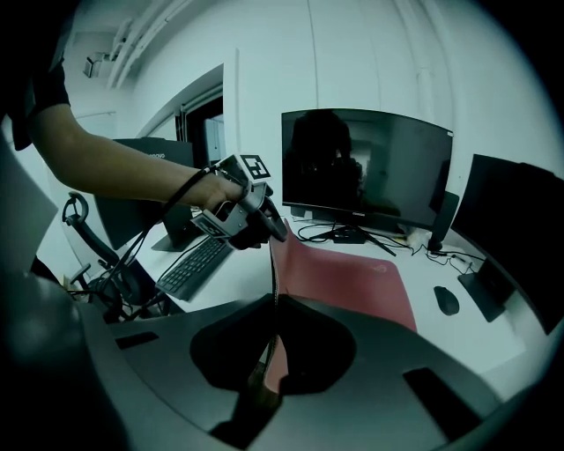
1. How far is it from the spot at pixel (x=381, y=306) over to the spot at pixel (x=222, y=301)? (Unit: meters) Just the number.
0.362
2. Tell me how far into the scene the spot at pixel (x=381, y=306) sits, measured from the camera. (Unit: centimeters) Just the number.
23.2
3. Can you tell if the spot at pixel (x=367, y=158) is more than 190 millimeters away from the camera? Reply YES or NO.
YES
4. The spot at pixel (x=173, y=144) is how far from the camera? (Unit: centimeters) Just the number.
43.9
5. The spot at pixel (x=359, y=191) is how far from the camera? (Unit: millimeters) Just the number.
407
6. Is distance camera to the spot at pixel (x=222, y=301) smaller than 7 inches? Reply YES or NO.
NO
